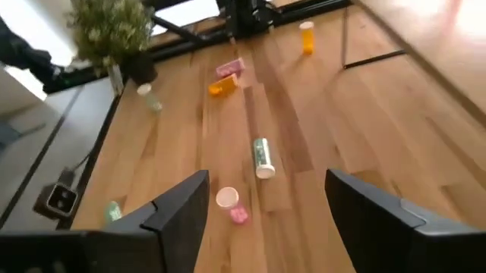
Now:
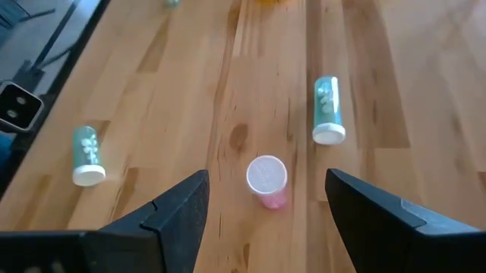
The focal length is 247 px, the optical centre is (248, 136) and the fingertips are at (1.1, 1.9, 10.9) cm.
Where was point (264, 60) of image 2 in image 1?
[223, 135]
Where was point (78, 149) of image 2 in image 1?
[110, 217]
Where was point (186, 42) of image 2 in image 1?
[171, 134]
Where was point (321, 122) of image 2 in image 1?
[259, 165]
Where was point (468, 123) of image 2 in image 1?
[342, 148]
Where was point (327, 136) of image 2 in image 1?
[264, 172]
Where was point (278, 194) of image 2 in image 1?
[241, 213]
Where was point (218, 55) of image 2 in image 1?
[193, 138]
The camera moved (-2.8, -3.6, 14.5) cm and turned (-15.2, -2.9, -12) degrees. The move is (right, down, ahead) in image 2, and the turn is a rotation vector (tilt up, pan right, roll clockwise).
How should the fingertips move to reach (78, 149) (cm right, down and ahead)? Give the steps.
Match in image 1: (110, 217)
Lens distortion: small
Without the rotation = (110, 217) rotated by (15.2, 2.9, 12) degrees = (124, 121)
Shift in x = 124 - 78 = 46 px
Pixels from centre = 124 - 248 = -124 px
Depth = (focal length · move right - pixels from centre · move ahead) / shift = (247 · (-2.8) - (-124) · 14.5) / 46 = (-691.6 - (-1798)) / 46 = 1106.4 / 46 = 24.1 cm
Right of the camera = (x - centre x) · depth / focal length = (78 - 248) · 24.1 / 247 = -16.6 cm
Down from the camera = (y - centre y) · depth / focal length = (149 - 136) · 24.1 / 247 = 1.3 cm
Offset = (right, down, depth) - fingertips = (-16.6, 1.3, 24.1) - (1.1, 1.9, 10.9) = (-17.7, -0.6, 13.2) cm
Between the fingers? no
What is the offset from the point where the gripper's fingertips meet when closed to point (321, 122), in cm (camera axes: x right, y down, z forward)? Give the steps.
Match in image 1: (259, 165)
Lens distortion: small
Without the rotation = (259, 165) rotated by (15.2, 2.9, 12) degrees = (272, 103)
Shift in x = 272 - 321 = -49 px
Pixels from centre = 272 - 248 = 24 px
Depth = (focal length · move right - pixels from centre · move ahead) / shift = (247 · (-2.8) - 24 · 14.5) / (-49) = (-691.6 - 348) / (-49) = -1039.6 / (-49) = 21.2 cm
Right of the camera = (x - centre x) · depth / focal length = (321 - 248) · 21.2 / 247 = 6.3 cm
Down from the camera = (y - centre y) · depth / focal length = (122 - 136) · 21.2 / 247 = -1.2 cm
Offset = (right, down, depth) - fingertips = (6.3, -1.2, 21.2) - (1.1, 1.9, 10.9) = (5.2, -3.1, 10.3) cm
Between the fingers? no
